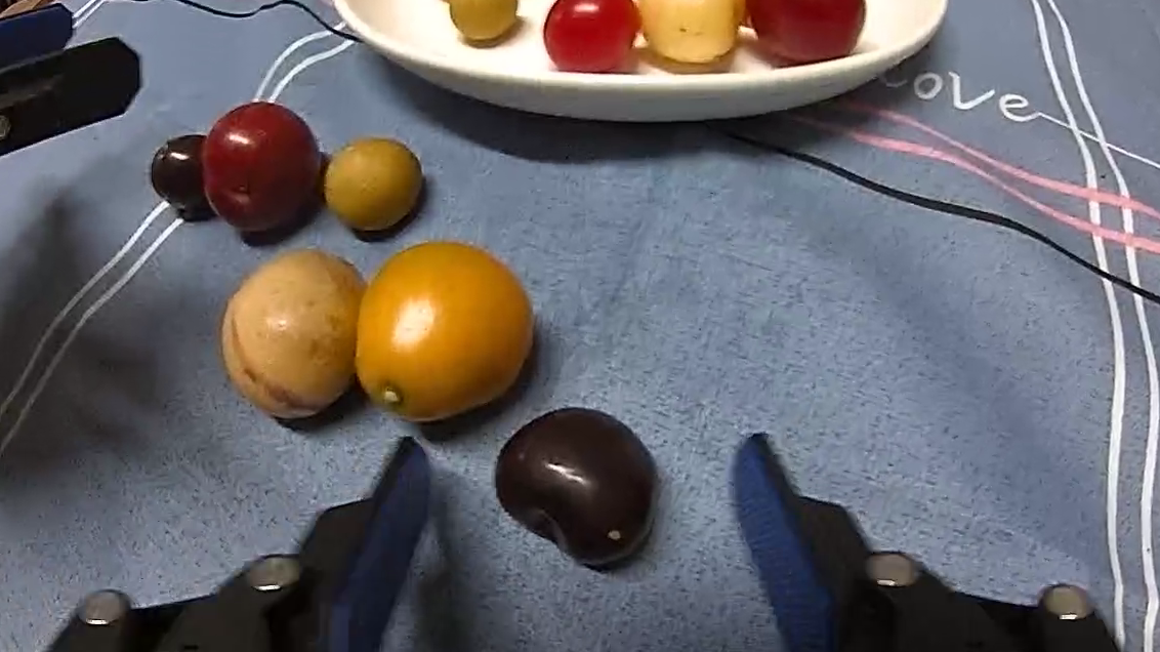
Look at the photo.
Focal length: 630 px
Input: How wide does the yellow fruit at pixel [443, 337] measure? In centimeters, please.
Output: Around 3.6 centimeters.
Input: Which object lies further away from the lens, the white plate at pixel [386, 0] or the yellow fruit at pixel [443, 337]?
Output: The white plate.
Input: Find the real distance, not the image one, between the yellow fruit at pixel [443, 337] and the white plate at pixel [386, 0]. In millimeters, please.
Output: Around 184 millimeters.
